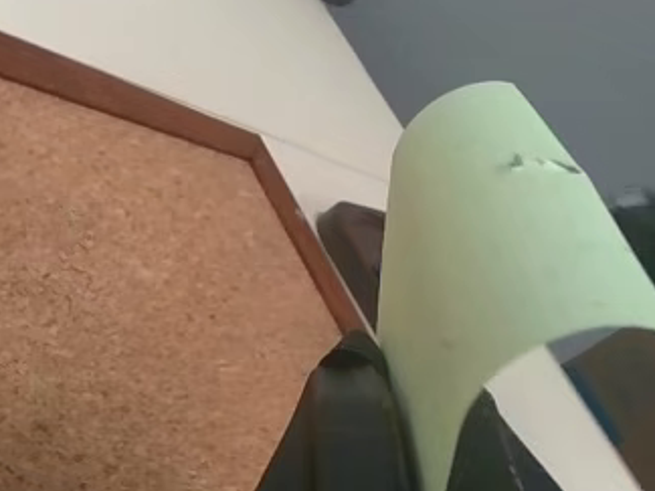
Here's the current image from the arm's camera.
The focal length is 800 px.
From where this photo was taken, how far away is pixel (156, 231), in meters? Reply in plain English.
In this image, the depth of pixel (156, 231) is roughly 0.232 meters.

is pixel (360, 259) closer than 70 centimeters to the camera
yes

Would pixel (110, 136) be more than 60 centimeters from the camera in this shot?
no

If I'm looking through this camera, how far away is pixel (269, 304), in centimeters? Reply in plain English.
Pixel (269, 304) lies at roughly 26.0 centimeters from the camera.

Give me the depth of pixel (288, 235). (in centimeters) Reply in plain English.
Seen from the camera, pixel (288, 235) lies at a depth of 30.7 centimeters.

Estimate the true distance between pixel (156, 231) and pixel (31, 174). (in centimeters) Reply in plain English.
The real-world distance between pixel (156, 231) and pixel (31, 174) is approximately 4.2 centimeters.

